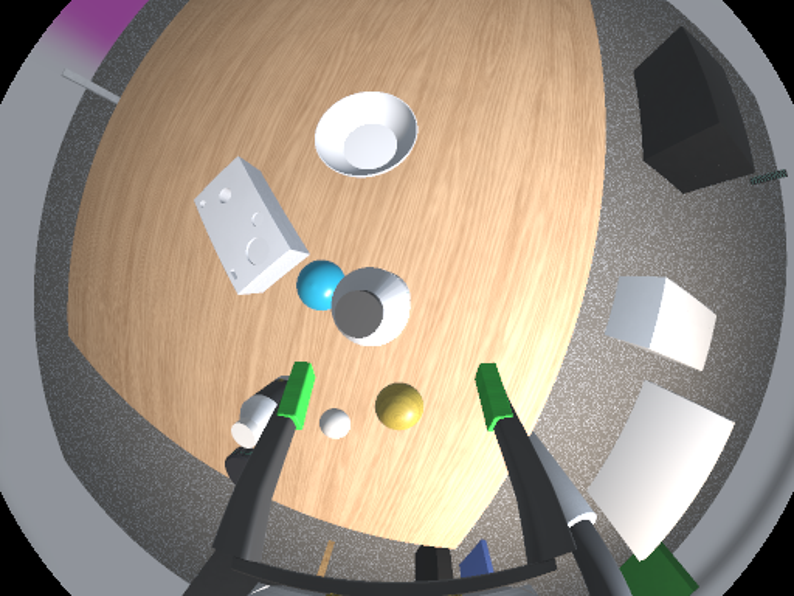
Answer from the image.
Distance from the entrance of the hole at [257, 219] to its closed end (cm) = 0.4
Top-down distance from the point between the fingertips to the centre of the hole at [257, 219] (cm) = 19.8
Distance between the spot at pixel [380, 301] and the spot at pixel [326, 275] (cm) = 11.6
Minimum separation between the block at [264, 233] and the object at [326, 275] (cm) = 1.7
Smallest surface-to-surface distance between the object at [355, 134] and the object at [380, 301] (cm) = 10.1
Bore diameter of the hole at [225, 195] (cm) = 2.0
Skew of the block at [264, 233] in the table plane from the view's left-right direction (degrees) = 56
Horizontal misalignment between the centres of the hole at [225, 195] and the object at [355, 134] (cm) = 18.1
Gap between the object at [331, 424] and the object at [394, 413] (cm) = 4.0
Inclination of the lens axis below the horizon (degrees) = 85
